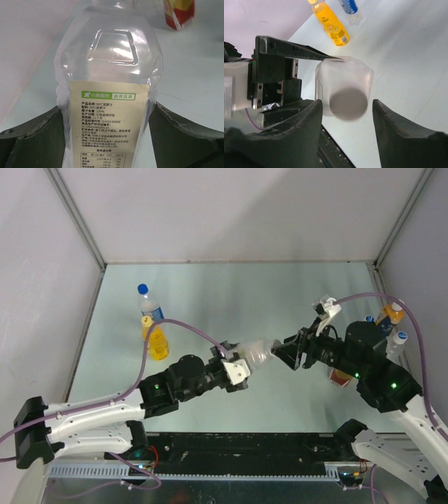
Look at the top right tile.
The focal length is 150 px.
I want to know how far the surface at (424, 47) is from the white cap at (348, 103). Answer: Approx. 16.1 in.
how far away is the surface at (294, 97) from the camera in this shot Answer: Approx. 10.8 in.
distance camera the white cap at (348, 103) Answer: Approx. 5.9 in.
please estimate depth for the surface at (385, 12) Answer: Approx. 22.0 in.
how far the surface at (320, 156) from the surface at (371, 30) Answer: Approx. 18.5 in.
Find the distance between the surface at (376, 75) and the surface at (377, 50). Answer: Approx. 3.7 in.
